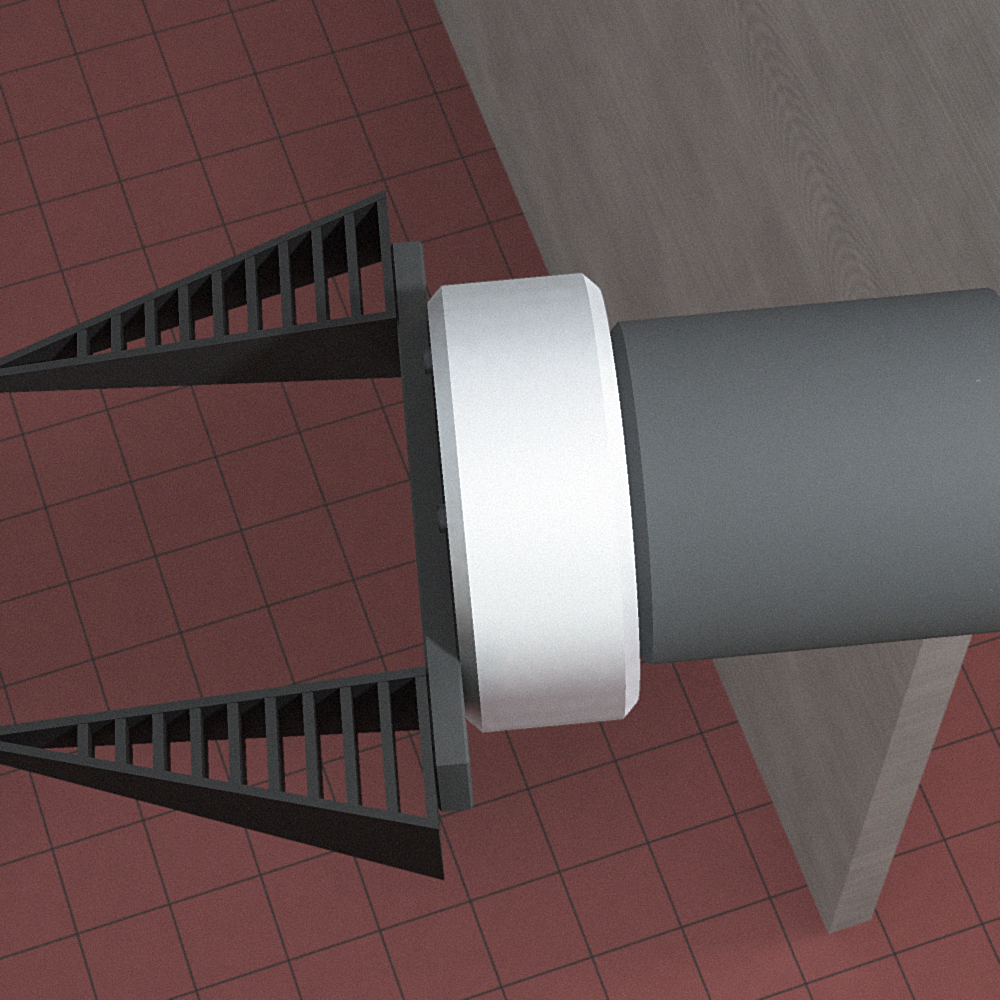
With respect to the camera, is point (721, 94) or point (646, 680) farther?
point (646, 680)

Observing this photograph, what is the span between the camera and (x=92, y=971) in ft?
4.095

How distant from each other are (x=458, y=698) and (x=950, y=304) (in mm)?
111

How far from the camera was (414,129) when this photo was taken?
57.45 inches

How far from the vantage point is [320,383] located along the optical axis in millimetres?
1388

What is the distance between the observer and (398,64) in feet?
4.850

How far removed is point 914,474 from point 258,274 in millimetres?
137

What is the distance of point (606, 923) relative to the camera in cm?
126.1

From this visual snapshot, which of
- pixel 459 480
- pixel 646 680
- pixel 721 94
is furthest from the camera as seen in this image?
pixel 646 680

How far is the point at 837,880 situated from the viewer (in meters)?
1.215

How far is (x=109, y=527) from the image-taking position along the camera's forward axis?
135.0 centimetres

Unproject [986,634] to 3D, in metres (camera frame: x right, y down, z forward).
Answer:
(0.224, 0.062, 1.328)

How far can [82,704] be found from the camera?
130.8cm

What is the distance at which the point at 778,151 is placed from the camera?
39.06 inches

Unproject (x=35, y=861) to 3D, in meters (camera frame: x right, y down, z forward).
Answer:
(-0.205, 0.159, 1.272)

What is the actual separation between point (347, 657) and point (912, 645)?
0.377 metres

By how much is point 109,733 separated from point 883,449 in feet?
0.460

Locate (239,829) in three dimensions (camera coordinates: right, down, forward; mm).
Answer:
(-115, 146, 1280)

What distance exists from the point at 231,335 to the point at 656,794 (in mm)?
782

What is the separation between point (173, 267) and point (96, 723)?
37.22 inches

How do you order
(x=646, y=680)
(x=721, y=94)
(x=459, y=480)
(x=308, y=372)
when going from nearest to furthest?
(x=459, y=480)
(x=308, y=372)
(x=721, y=94)
(x=646, y=680)

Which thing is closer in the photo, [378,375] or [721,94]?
[378,375]
